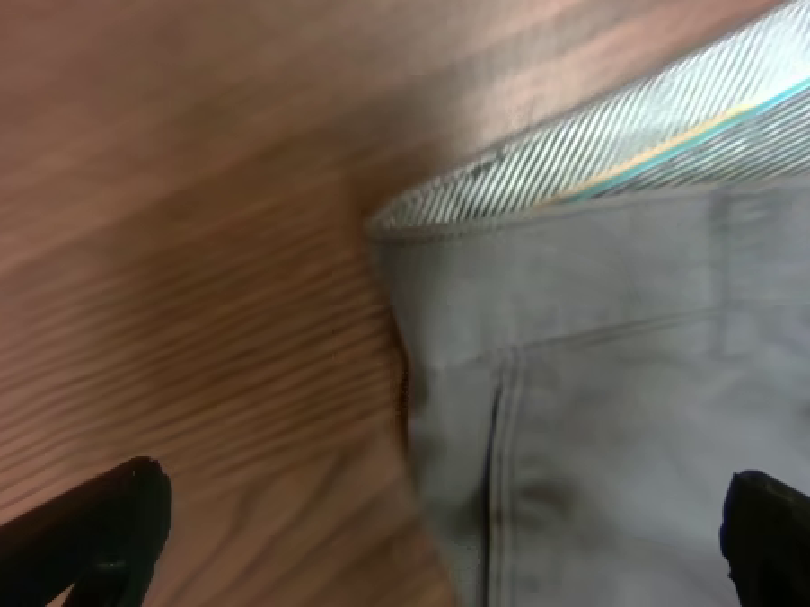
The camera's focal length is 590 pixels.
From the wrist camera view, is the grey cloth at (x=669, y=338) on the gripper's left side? No.
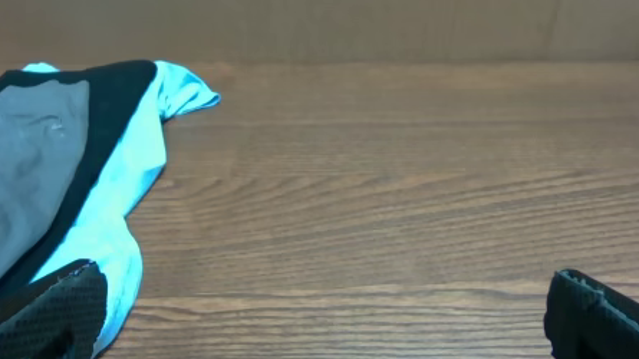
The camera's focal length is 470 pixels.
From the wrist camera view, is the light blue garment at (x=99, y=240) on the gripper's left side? Yes.
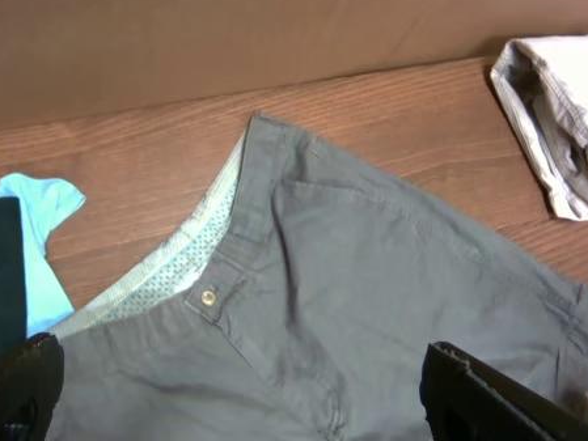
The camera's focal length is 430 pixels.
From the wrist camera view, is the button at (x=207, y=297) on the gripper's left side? Yes.
